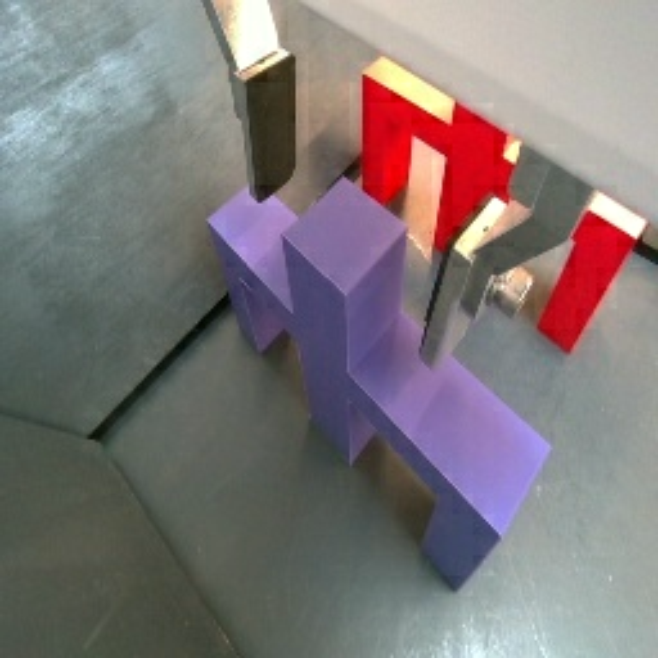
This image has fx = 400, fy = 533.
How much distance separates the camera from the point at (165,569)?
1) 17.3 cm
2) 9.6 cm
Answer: 1)
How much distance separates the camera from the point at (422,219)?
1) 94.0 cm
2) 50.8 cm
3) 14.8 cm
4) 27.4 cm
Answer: 4)
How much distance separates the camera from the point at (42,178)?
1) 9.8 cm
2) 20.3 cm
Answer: 2)
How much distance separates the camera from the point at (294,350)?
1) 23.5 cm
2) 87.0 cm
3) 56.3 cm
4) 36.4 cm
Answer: 1)
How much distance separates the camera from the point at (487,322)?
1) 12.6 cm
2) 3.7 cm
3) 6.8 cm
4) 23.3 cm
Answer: 4)
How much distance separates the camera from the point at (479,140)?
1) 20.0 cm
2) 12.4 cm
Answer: 1)
